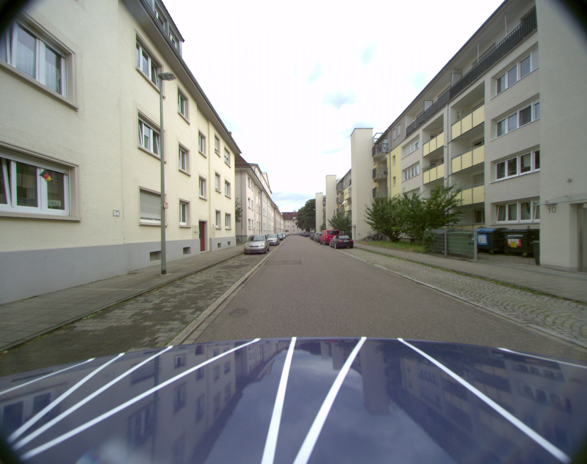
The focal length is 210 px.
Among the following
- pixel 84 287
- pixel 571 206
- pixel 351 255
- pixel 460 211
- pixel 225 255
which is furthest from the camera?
pixel 460 211

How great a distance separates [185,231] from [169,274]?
14.4 feet

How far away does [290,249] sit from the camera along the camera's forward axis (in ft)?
66.1

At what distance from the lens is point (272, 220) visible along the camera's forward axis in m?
63.8

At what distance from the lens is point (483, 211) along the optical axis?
53.5ft

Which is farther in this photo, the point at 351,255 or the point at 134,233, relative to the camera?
the point at 351,255

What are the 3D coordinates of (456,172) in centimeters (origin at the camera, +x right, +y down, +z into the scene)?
(1310, -498, 1669)

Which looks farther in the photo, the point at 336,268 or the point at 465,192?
the point at 465,192

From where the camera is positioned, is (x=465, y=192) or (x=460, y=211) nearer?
(x=465, y=192)

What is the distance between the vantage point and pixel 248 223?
29362 mm

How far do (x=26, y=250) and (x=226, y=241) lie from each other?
14.0 metres

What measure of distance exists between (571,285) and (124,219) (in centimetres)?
1433

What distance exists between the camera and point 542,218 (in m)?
7.51

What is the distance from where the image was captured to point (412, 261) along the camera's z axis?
11059 mm

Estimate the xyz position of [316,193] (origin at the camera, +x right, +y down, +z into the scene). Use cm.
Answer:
(836, -1533, 7766)

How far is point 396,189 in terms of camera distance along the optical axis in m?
26.1

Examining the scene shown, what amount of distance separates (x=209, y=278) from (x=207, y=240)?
314 inches

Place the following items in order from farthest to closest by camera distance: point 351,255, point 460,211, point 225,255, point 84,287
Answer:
point 460,211 → point 351,255 → point 225,255 → point 84,287

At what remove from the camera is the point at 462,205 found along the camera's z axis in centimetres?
1502

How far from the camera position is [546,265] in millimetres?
7449

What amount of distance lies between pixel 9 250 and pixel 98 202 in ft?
7.81

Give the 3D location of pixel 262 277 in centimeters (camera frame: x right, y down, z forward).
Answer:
(-121, 163, 772)

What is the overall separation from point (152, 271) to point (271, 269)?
4.89 meters
